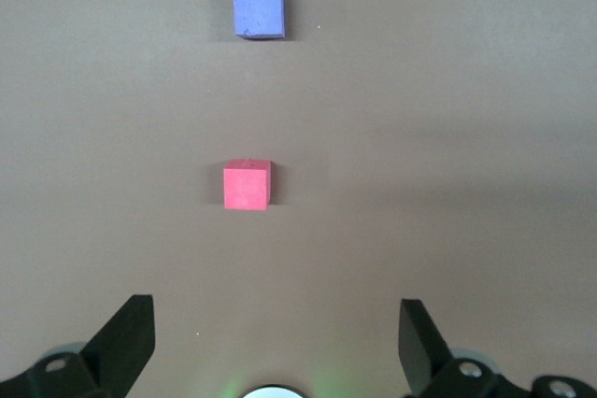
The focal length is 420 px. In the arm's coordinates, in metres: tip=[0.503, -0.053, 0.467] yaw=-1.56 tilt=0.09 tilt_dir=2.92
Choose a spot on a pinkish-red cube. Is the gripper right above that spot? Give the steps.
Pinkish-red cube: at (246, 175)
Where the gripper would land: (303, 152)
Gap right in the picture ≈ -0.076 m
Gap up in the picture ≈ -0.024 m
Picture right, in the arm's axes = (cos(yaw), sin(yaw)) = (cos(-1.56), sin(-1.56)) = (0.011, -1.000)
Picture up, in the arm's axes = (-sin(yaw), cos(yaw)) = (1.000, 0.011)
Move = gap right * picture right + gap up * picture up = -0.076 * (0.011, -1.000) + (-0.024) * (1.000, 0.011) = (-0.025, 0.076) m
Goal = tip + move = (0.503, -0.053) + (-0.025, 0.076) = (0.478, 0.023) m
Length of the move = sqrt((-0.025)^2 + 0.076^2) = 0.080 m
Lined up (within 0.02 m)? 0.080 >= 0.02, so no
